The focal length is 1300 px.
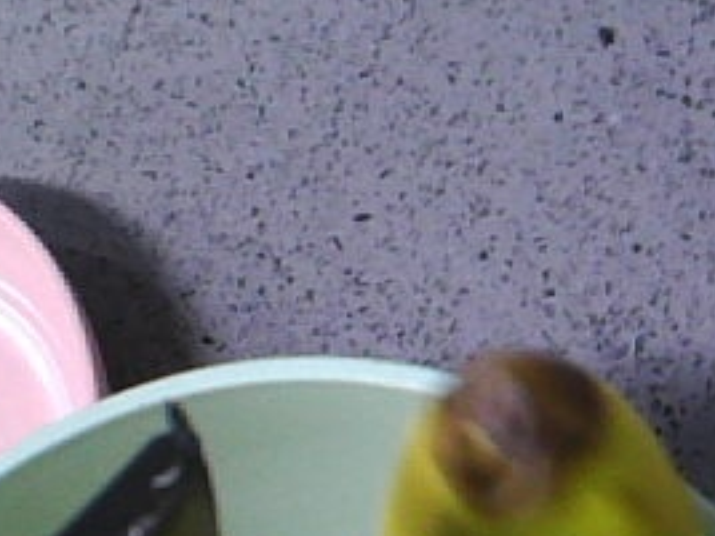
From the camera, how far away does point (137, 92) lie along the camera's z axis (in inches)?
13.72

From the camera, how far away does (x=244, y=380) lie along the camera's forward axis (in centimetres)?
18.3

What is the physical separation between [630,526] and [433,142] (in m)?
0.180

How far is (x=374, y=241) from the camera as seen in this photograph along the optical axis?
297 millimetres

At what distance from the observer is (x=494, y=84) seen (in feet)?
0.977

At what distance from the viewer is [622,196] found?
0.273 meters

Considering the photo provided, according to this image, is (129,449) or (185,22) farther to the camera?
(185,22)

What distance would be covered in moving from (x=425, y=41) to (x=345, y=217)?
4.7 centimetres

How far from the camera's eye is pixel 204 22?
34.7cm

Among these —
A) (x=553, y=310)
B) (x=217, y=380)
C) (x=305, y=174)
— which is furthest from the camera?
(x=305, y=174)

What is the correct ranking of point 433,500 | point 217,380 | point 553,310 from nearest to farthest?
point 433,500, point 217,380, point 553,310

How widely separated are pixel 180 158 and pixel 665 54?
125 millimetres

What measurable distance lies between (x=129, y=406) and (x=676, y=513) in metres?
0.088

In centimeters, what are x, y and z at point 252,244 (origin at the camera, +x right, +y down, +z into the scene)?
(-2.5, -0.6, 31.2)

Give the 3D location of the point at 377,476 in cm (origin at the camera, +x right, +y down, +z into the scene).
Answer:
(0.3, 3.0, 19.2)

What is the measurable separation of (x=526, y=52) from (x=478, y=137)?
2.3cm

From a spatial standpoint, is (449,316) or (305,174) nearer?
(449,316)

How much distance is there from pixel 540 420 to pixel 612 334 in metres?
0.134

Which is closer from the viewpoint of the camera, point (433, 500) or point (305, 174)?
point (433, 500)

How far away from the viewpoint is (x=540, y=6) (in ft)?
0.983

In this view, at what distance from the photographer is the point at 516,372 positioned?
0.139 m

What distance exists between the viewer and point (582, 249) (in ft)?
0.896

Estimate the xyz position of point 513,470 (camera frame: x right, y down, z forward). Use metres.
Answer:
(0.016, 0.020, 0.131)
